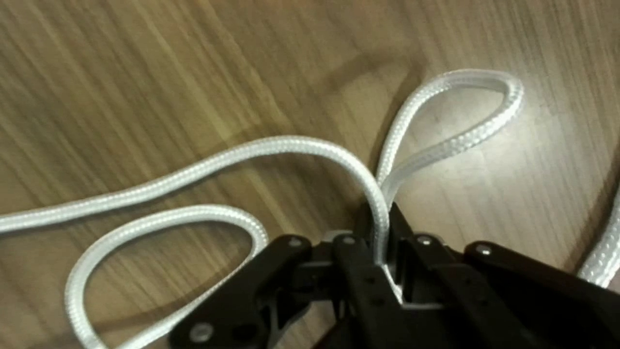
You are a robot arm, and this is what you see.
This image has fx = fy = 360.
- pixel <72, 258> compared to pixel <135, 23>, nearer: Pixel <135, 23>
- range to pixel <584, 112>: 17.7 cm
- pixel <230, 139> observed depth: 14.9 cm
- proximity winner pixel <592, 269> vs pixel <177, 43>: Pixel <177, 43>
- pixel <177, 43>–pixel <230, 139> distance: 4.1 cm
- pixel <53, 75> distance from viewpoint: 13.0 cm
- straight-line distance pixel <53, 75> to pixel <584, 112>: 23.5 cm
